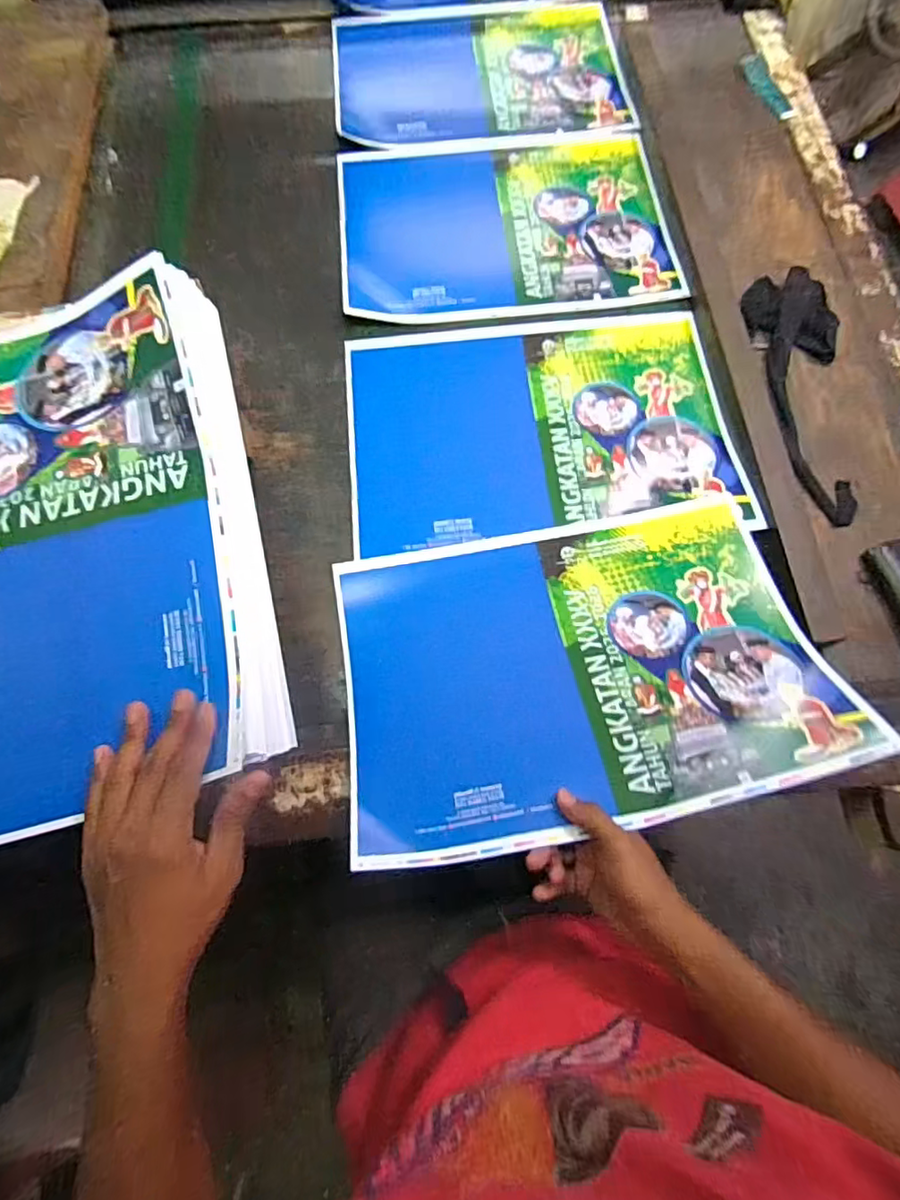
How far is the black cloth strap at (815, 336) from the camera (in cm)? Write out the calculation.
Edge pixels: (764, 277), (847, 528)
Real span: about 31.6 cm
Span in pixels = sqrt((847 - 764)^2 + (528 - 277)^2) = 264 px
Focal length: about 580 px
Depth = focal length * real span / span in pixels = 580 * 31.6 / 264 = 69.4 cm
